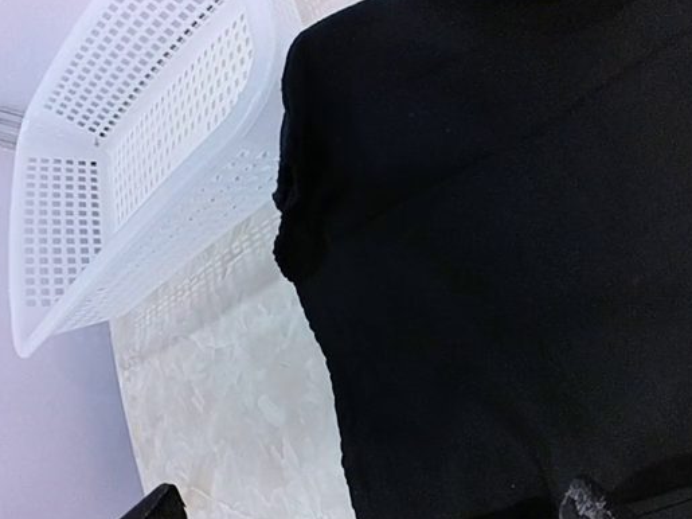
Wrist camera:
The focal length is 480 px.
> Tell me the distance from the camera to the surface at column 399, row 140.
Roughly 200 mm from the viewpoint.
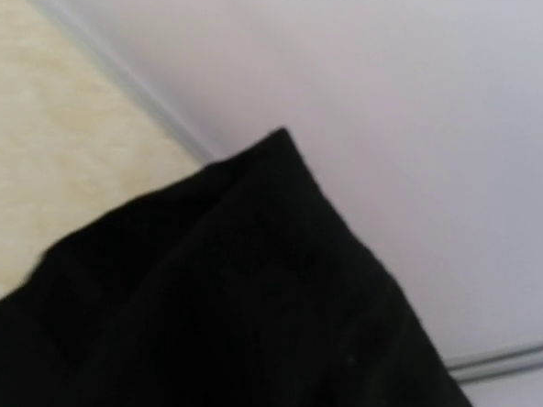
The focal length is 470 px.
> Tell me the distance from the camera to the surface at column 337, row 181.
Roughly 461 mm from the viewpoint.
